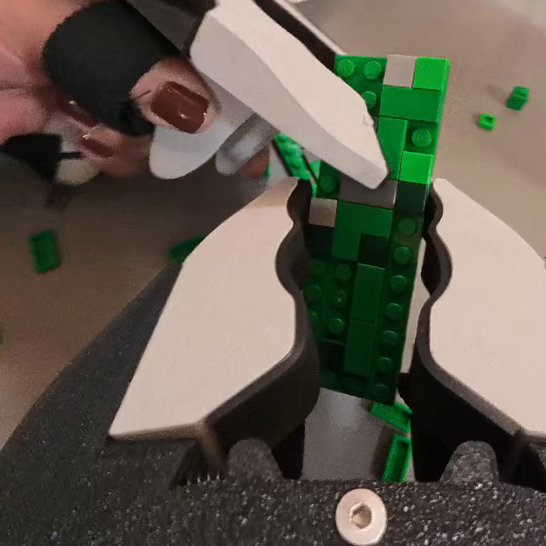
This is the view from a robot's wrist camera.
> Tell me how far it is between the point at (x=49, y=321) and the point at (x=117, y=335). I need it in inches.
roughly 4.5 inches
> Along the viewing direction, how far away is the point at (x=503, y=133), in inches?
roughly 8.0 inches
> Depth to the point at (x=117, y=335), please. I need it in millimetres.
roughly 86 millimetres
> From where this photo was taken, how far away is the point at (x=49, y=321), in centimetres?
roughly 18.6 centimetres
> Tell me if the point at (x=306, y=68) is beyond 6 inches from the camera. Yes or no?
no
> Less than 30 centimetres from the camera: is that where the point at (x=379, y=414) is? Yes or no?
yes
